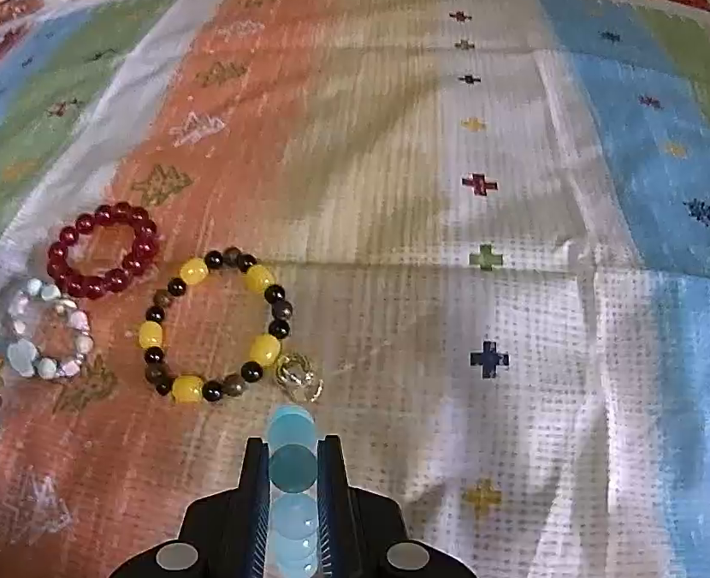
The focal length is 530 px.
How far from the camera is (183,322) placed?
0.815 feet

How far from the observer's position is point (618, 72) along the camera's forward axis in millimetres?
366

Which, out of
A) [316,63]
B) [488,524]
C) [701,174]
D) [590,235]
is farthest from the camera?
[316,63]

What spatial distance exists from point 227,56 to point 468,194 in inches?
9.93

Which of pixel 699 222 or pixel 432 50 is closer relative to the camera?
pixel 699 222

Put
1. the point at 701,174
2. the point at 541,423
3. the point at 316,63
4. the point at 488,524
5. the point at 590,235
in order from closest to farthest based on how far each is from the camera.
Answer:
the point at 488,524
the point at 541,423
the point at 590,235
the point at 701,174
the point at 316,63

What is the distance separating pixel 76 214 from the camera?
303 millimetres

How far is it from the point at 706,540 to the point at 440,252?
18.6 cm

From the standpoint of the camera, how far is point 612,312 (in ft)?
0.753

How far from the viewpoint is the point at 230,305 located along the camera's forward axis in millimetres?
252

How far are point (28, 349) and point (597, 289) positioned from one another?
11.54 inches

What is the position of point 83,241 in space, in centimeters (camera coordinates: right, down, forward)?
(-16.4, -3.1, 28.9)

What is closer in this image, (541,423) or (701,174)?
(541,423)

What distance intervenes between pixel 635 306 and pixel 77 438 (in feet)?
0.892

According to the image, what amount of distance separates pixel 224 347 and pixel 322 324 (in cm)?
4.7

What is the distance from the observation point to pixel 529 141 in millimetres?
310

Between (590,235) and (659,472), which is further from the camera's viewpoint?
(590,235)

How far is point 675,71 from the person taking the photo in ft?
1.228

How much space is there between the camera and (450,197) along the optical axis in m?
0.281

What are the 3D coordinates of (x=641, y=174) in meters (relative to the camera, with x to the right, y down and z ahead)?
(0.180, -0.074, 0.289)

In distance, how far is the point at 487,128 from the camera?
31.9cm

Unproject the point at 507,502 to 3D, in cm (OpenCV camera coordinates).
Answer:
(6.1, 8.1, 18.7)

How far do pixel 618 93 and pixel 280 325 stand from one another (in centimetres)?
30.9
